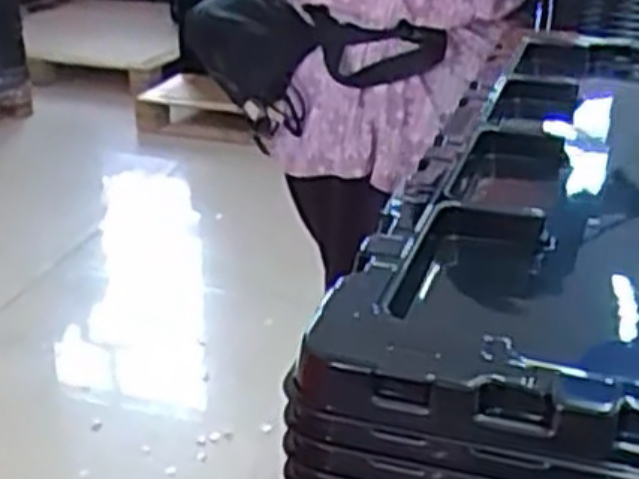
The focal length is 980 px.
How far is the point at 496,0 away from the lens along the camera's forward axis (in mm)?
1028

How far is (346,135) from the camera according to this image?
1.038 meters

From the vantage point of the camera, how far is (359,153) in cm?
102.6

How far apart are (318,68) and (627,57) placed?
537mm

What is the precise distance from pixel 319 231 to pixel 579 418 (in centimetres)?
95.7

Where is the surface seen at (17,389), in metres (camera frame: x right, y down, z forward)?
(-0.644, 0.320, 2.089)

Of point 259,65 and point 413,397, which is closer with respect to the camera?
point 413,397

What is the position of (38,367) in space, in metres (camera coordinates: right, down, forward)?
(-0.624, 0.283, 2.173)

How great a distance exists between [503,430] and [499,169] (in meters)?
0.191

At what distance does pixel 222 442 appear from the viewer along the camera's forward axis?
1908mm

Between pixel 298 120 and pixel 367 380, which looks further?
pixel 298 120

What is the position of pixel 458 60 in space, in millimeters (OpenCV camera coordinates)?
(149, -191, 1040)

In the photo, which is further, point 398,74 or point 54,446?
point 54,446

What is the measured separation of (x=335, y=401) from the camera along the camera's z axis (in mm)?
216

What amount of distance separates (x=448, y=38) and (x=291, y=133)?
205 millimetres

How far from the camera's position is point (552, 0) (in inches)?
42.62

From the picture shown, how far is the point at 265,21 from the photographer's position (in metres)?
1.072

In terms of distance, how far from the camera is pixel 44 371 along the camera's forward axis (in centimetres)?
217.8

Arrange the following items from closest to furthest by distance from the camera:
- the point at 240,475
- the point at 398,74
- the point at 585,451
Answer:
the point at 585,451
the point at 398,74
the point at 240,475

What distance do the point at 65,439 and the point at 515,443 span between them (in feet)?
6.027

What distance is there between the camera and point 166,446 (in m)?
1.929

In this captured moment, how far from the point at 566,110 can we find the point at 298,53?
64.7 centimetres

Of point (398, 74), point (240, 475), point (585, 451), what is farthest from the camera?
point (240, 475)
